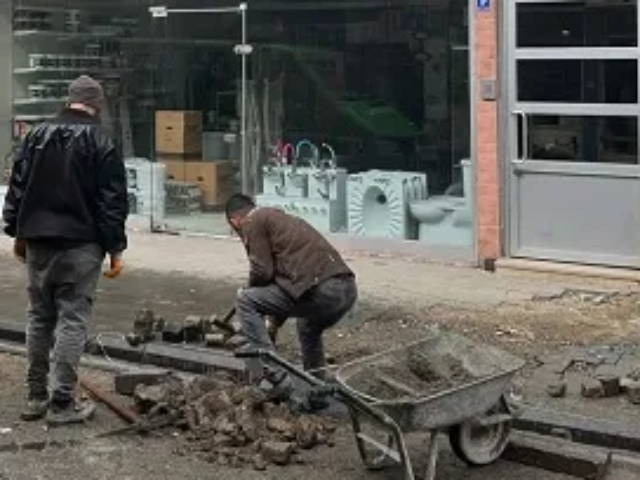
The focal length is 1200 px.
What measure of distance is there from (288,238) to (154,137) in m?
6.58

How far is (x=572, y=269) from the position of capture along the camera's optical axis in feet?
34.3

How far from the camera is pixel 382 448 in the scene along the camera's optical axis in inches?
218

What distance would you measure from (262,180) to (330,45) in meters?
1.56

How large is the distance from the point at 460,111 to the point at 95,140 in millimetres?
5426

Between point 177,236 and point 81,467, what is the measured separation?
7.10m

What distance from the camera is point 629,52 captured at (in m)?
10.3

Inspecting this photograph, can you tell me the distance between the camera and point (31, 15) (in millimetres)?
13370

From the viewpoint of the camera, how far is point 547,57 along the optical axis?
10.6 meters

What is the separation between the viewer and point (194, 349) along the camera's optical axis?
25.3 ft

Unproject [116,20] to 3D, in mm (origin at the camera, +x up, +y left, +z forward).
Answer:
(2401, 2215, 12889)

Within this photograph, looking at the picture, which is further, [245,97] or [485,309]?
[245,97]

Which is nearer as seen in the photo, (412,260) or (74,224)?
(74,224)

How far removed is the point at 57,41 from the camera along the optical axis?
526 inches

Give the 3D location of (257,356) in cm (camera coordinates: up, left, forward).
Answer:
(-64, 34, 659)

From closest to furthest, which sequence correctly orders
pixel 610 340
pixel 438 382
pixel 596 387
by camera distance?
1. pixel 438 382
2. pixel 596 387
3. pixel 610 340

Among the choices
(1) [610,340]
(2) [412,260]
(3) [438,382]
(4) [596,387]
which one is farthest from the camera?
(2) [412,260]

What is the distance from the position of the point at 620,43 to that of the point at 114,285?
4686 mm

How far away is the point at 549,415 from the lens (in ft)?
21.3

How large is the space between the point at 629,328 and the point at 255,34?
5161 millimetres

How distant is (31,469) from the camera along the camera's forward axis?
18.2ft

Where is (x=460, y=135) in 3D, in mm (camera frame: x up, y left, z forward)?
(958, -1267, 11126)
